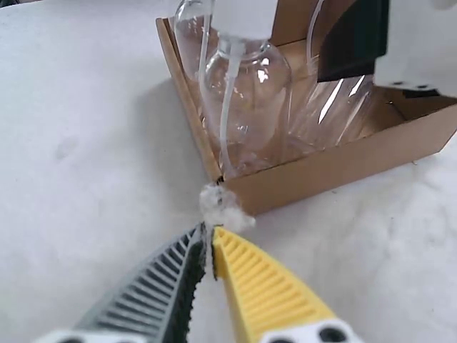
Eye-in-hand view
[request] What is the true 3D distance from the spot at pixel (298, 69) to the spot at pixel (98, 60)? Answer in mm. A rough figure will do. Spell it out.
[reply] one hundred eighty-seven millimetres
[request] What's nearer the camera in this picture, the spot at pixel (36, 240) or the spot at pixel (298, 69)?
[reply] the spot at pixel (36, 240)
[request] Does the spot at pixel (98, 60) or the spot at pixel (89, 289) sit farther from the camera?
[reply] the spot at pixel (98, 60)
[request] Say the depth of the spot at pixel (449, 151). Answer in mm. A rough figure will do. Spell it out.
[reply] two hundred seventeen millimetres
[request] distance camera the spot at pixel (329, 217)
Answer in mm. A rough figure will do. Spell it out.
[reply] one hundred ninety-six millimetres
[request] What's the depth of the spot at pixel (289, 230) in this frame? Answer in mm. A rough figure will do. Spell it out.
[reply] one hundred ninety-three millimetres
